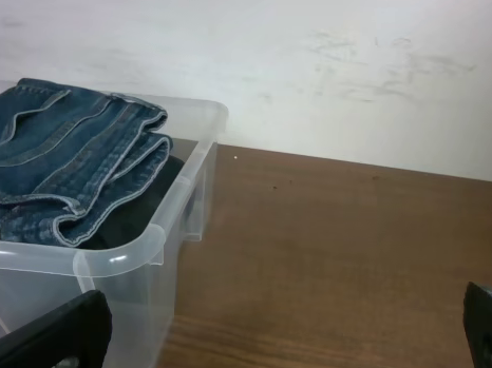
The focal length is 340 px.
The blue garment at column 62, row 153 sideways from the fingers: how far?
17cm to the left
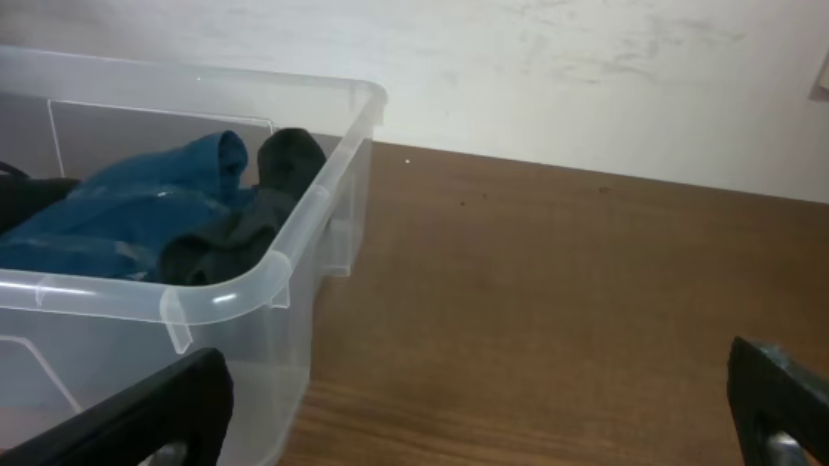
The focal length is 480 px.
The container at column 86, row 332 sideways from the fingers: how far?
14cm to the left
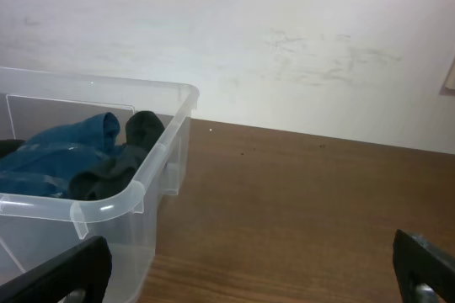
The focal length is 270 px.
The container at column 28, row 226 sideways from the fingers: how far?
14cm to the left
